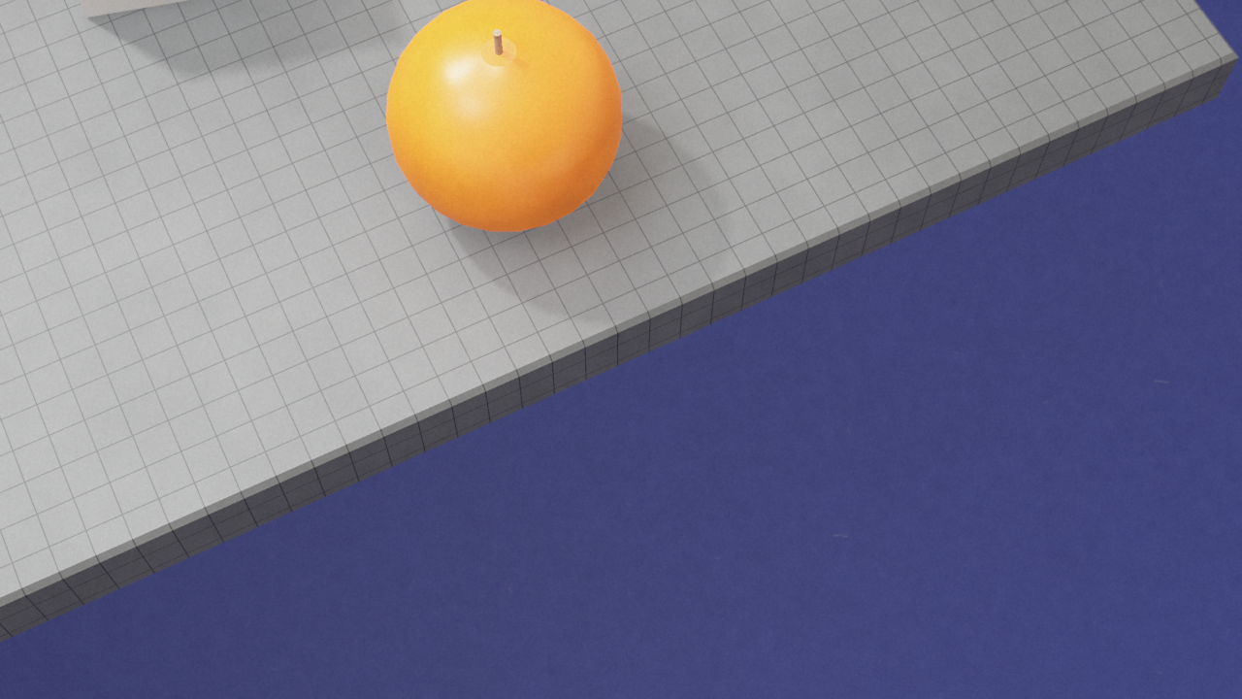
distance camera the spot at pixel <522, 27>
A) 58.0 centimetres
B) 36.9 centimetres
A
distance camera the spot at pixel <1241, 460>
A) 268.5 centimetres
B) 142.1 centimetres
B
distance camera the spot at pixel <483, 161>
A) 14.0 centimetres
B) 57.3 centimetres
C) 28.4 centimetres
B
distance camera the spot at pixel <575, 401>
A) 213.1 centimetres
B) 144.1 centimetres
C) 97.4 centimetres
B
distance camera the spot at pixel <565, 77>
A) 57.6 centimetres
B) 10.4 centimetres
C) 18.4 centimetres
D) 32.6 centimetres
A
